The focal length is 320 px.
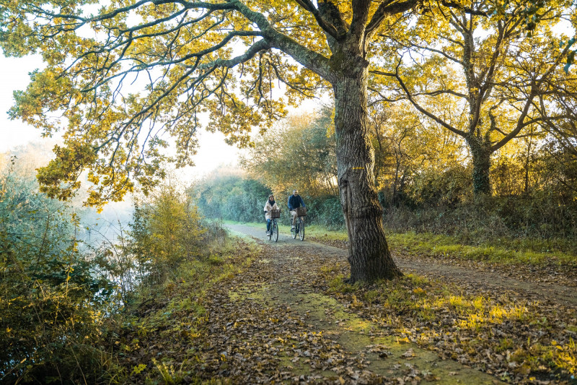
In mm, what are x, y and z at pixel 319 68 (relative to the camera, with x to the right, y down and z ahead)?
(731, -2890, 7422)

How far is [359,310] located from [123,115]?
28.6 feet

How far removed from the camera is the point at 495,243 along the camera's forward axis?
34.8 ft

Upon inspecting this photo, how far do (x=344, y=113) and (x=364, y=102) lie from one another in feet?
1.69

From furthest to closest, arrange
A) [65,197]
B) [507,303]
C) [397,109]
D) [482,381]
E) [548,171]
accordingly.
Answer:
1. [397,109]
2. [548,171]
3. [65,197]
4. [507,303]
5. [482,381]

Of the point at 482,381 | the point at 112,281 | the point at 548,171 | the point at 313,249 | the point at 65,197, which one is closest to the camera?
the point at 482,381

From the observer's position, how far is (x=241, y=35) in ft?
27.1

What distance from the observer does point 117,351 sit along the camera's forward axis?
15.3 feet

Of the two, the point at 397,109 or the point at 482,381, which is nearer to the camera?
the point at 482,381

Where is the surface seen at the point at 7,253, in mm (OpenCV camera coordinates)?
(-3552, 766, 4027)

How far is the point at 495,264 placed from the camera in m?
8.77

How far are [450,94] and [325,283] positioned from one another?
13535 mm

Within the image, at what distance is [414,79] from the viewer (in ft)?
45.0

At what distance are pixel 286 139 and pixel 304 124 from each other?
5.98 feet

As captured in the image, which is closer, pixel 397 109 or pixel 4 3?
pixel 4 3

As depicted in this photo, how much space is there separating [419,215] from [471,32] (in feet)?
27.0

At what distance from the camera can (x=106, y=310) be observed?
547cm

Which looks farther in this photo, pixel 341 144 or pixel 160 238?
pixel 160 238

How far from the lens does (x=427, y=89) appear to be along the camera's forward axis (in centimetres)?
1556

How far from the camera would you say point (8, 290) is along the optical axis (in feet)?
12.1

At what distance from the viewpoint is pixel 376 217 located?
684 cm

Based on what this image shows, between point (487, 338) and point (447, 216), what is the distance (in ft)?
35.3

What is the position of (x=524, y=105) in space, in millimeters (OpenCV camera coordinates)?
(8904, -3290, 12008)
